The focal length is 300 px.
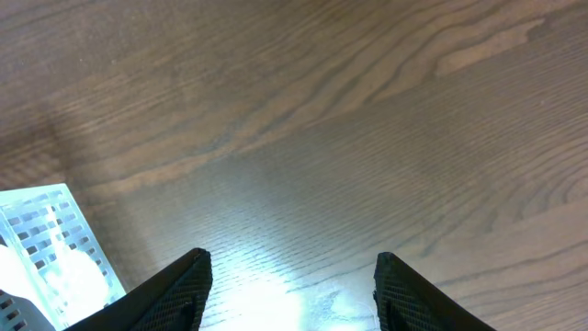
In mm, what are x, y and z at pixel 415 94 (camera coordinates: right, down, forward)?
(129, -73, 309)

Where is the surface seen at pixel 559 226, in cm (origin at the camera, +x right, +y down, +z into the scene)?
(29.6, 6.9, 32.5)

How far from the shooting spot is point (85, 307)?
0.296 meters

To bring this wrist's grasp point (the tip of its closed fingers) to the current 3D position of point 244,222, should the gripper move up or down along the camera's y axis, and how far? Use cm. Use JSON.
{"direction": "down", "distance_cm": 2.7}

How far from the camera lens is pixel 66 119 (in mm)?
307

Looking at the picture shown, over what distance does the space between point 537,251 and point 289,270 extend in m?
0.275

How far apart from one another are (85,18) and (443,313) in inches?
14.91

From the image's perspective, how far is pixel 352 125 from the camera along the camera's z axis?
311mm

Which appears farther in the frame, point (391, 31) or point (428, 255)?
point (428, 255)

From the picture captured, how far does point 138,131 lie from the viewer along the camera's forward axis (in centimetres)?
30.9

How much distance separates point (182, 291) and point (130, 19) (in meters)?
0.313

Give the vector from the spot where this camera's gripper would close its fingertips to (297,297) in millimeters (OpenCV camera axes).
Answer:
(7, 113, 235)

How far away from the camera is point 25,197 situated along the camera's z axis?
0.853 ft

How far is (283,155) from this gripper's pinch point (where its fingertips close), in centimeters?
22.3

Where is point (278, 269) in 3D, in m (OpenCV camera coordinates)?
(-0.014, 0.116, 0.327)

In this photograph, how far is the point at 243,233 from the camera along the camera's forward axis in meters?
0.322

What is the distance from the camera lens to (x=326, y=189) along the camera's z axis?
0.318 metres

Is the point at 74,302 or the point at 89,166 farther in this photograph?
the point at 89,166

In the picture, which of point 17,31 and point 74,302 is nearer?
point 74,302

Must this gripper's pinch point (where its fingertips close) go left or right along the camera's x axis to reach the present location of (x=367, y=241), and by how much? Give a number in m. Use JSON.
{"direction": "right", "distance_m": 0.083}

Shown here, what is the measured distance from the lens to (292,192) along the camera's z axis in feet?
1.043

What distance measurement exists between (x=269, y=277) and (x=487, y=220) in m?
0.246

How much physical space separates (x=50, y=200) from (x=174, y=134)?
13.1cm

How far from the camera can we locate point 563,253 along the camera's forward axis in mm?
329
